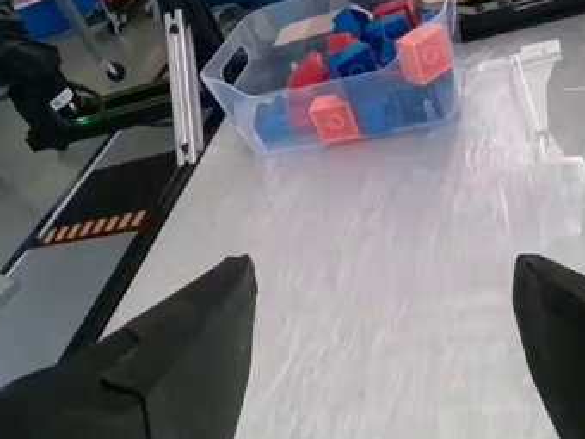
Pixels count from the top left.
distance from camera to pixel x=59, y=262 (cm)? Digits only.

219.6

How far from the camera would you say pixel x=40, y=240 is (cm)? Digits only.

244.1

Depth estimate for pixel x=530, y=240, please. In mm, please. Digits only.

299

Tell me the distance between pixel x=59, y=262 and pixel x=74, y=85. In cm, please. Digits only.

164.5

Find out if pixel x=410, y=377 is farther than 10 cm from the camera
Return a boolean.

True

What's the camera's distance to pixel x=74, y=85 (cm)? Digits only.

70.3

